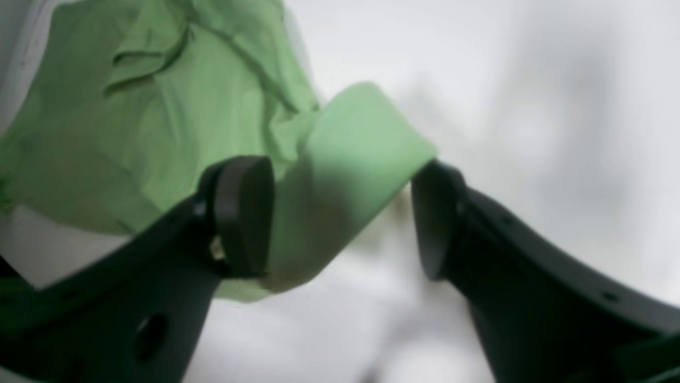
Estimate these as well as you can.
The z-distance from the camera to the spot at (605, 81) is 0.153m.
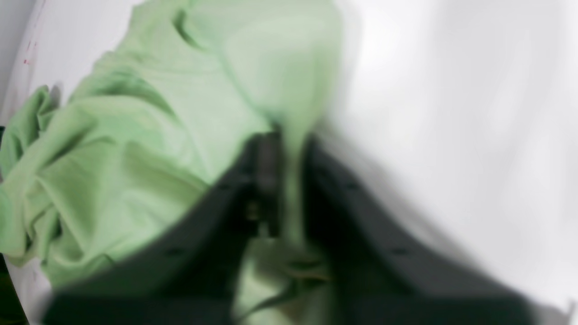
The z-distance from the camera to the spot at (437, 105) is 0.095m.
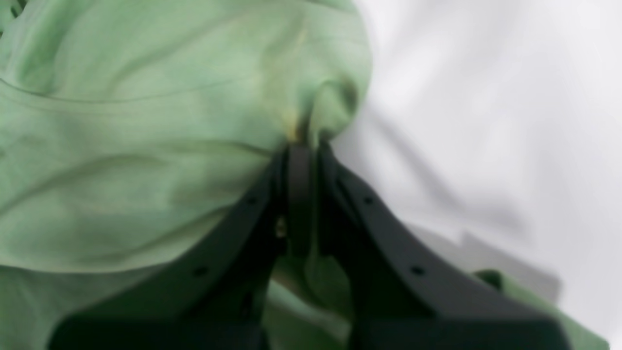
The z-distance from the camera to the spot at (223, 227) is 0.072m.
